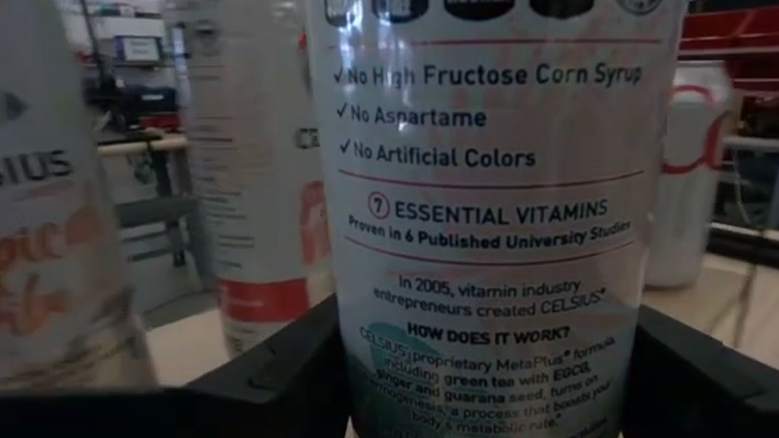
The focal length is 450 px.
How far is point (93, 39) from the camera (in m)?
3.29
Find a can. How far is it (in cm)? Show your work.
Position in the image: (702, 84)
Edges: (672, 288), (706, 62)
Span in the image = sqrt((706 - 672)^2 + (288 - 62)^2) = 229 px
True span: about 11.9 cm
Depth = focal length * true span / span in the image = 450 * 11.9 / 229 = 23.4 cm
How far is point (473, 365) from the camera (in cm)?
6.7
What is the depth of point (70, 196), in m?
0.12
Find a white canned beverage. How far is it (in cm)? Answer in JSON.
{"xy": [69, 330], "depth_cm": 12.6}
